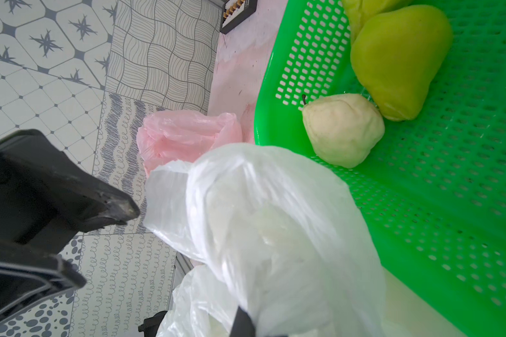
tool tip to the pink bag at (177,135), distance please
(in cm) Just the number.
34.1
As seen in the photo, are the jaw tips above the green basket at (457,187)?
No.
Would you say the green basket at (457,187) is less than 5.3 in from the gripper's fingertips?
No.
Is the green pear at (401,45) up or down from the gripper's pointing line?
up
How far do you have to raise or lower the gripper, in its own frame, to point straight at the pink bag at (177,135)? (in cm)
3.2 down
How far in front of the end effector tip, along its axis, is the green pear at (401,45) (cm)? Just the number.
13.1
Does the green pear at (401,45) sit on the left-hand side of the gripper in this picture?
No.
